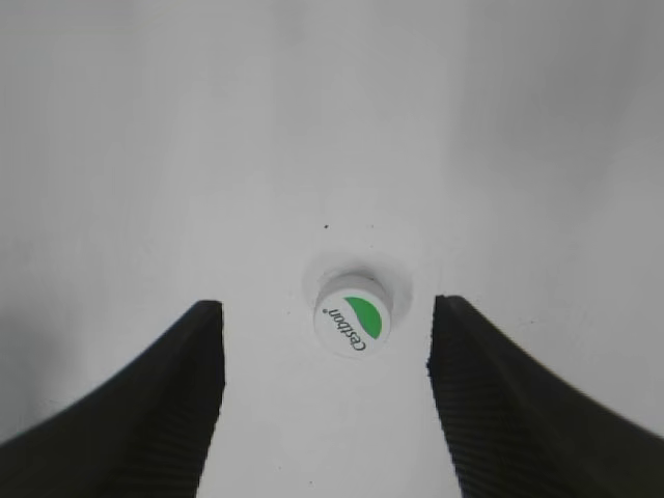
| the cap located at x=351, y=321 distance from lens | 202 mm |
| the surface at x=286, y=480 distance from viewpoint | 243 mm |
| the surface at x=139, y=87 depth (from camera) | 192 mm |
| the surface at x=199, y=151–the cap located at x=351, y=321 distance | 89 mm |
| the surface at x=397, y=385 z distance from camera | 223 mm |
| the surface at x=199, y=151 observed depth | 198 mm |
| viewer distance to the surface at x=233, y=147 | 197 mm |
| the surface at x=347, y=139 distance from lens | 192 mm |
